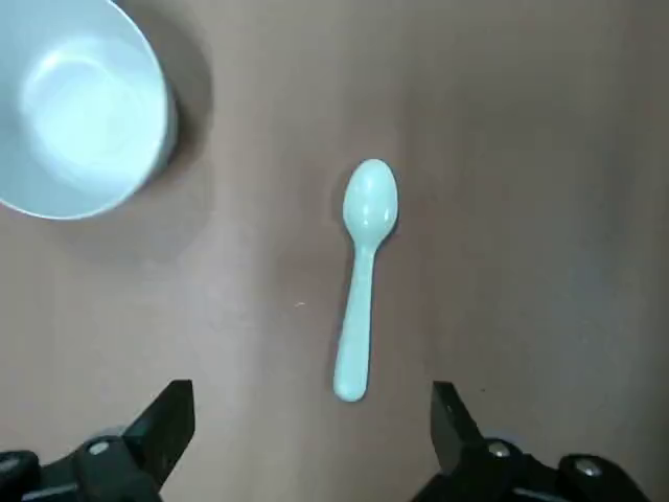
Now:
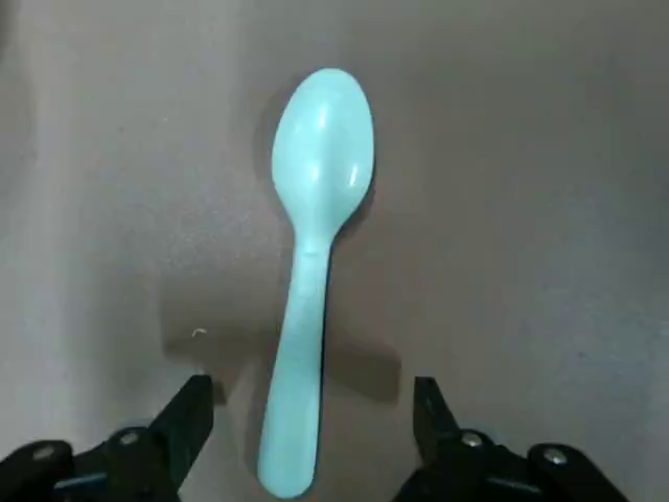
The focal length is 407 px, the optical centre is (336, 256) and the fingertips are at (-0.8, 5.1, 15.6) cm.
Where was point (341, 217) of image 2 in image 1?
[381, 236]
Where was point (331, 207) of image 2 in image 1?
[375, 231]
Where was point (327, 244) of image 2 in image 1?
[373, 252]
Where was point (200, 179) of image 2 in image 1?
[301, 219]
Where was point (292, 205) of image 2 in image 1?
[353, 230]
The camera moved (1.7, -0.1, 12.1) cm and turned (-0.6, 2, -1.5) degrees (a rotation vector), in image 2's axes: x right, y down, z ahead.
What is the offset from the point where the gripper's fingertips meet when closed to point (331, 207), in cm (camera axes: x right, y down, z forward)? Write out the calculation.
Same point in image 1: (375, 231)
Lens distortion: small
Corrected for the turn = (375, 231) rotated by (0.6, -2, 1.5) degrees = (361, 228)
Disparity in x = 361 − 331 = 30 px
Pixels from centre = 361 − 336 = 25 px
Depth = (focal length × move right − pixels from centre × move ahead) ÷ disparity = (407 × 1.7 − 25 × 12.1) ÷ 30 = (691.9 − 302.5) ÷ 30 = 389.4 ÷ 30 = 13.0 cm
Right of the camera = (x − centre x) × depth ÷ focal length = (331 − 336) × 13.0 ÷ 407 = -0.2 cm
Down from the camera = (y − centre y) × depth ÷ focal length = (207 − 256) × 13.0 ÷ 407 = -1.6 cm
From the fingertips = (right, down, depth) − fingertips = (-0.2, -1.6, 13.0) − (-0.8, 5.1, 15.6) = (0.6, -6.7, -2.6) cm
Between the fingers? no
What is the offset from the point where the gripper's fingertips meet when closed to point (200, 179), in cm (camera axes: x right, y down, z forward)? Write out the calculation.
Same point in image 1: (301, 219)
Lens distortion: small
Corrected for the turn = (301, 219) rotated by (0.6, -2, 1.5) degrees = (288, 213)
Disparity in x = 288 − 200 = 88 px
Pixels from centre = 288 − 336 = -48 px
Depth = (focal length × move right − pixels from centre × move ahead) ÷ disparity = (407 × 1.7 − (-48) × 12.1) ÷ 88 = (691.9 − (-580.8)) ÷ 88 = 1272.7 ÷ 88 = 14.5 cm
Right of the camera = (x − centre x) × depth ÷ focal length = (200 − 336) × 14.5 ÷ 407 = -4.8 cm
Down from the camera = (y − centre y) × depth ÷ focal length = (179 − 256) × 14.5 ÷ 407 = -2.7 cm
From the fingertips = (right, down, depth) − fingertips = (-4.8, -2.7, 14.5) − (-0.8, 5.1, 15.6) = (-4.0, -7.8, -1.1) cm
Between the fingers? no
